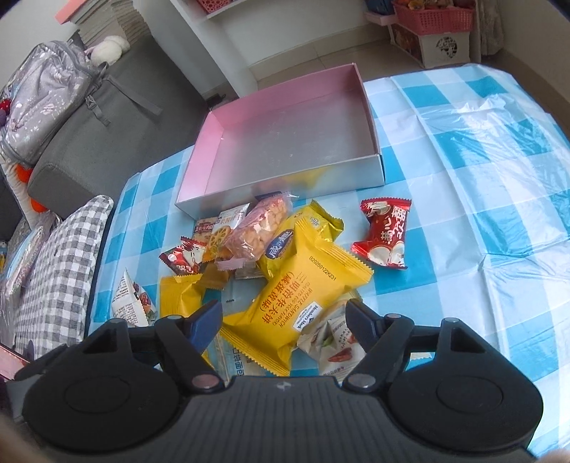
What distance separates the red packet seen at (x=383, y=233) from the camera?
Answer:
0.210 metres
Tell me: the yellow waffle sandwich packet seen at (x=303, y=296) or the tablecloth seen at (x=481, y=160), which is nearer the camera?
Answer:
the yellow waffle sandwich packet
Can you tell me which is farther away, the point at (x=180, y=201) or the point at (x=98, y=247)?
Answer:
the point at (x=98, y=247)
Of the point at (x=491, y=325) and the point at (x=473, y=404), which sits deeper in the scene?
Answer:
the point at (x=491, y=325)
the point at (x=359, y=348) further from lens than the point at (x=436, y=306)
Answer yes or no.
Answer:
no
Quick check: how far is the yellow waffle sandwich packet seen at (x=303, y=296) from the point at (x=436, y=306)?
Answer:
0.115 metres
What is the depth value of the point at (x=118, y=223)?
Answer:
0.448 metres
